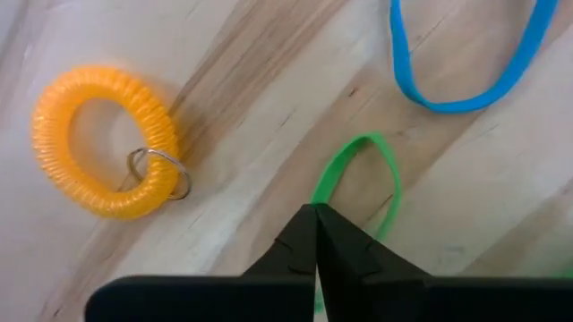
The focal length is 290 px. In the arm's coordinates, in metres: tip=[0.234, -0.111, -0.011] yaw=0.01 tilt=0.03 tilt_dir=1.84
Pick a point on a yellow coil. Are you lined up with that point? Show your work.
Yellow coil: at (92, 81)
Where the gripper would land: (315, 209)
Error right in the image ≈ -0.074 m
Error up in the image ≈ 0.049 m
Image right, in the arm's axes = (cos(yaw), sin(yaw)) = (cos(0.01), sin(0.01)) = (1.000, 0.010)
Image up, in the arm's axes = (-sin(yaw), cos(yaw)) = (-0.010, 1.000)
Move = error right × image right + error up × image up = -0.074 × (1.000, 0.010) + 0.049 × (-0.010, 1.000) = (-0.074, 0.048) m
Goal = tip + move = (0.234, -0.111) + (-0.074, 0.048) = (0.160, -0.063) m
Length of the move = √((-0.074)² + 0.048²) = 0.088 m
Lined up (within 0.02 m)? 0.088 ≥ 0.02, so no
